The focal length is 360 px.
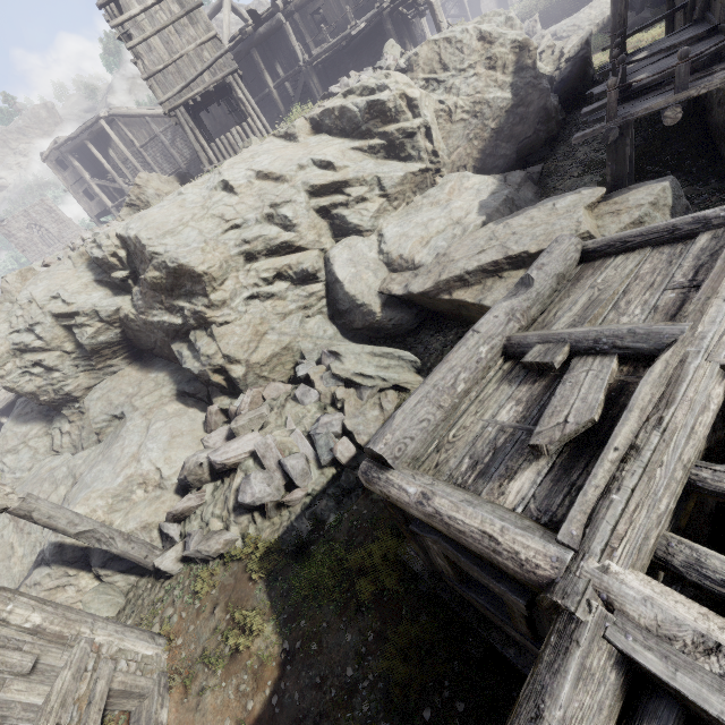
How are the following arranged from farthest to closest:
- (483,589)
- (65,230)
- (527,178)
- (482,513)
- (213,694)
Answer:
(65,230) > (527,178) > (213,694) > (483,589) > (482,513)

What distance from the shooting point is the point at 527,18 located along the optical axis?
1212 inches

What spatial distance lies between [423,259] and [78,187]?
37.6 metres

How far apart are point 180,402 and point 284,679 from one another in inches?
346

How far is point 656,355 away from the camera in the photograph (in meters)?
3.19

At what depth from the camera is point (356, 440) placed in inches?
319

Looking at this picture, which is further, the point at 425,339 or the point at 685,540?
the point at 425,339

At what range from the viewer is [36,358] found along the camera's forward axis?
12.4m

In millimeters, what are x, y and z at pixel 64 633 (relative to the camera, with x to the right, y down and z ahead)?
(-4619, 4198, 5609)

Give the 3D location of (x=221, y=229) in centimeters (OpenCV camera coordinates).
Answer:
(-425, -401, 1091)

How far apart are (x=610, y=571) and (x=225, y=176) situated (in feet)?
42.6

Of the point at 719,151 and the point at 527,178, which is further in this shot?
the point at 527,178

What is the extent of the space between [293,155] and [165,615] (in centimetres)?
1292

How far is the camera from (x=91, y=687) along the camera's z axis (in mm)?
5453

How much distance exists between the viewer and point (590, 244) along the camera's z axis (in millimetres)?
5277

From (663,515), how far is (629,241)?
3.99m

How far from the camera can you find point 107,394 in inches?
504

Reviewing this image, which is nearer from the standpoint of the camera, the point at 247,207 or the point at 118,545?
the point at 118,545

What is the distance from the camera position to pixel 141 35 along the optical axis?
14648 millimetres

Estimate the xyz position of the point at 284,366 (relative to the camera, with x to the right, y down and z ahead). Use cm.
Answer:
(-234, 12, 1093)

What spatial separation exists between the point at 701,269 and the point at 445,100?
42.7ft

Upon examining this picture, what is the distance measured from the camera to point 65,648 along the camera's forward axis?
5.46m

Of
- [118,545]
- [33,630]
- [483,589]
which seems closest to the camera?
[483,589]
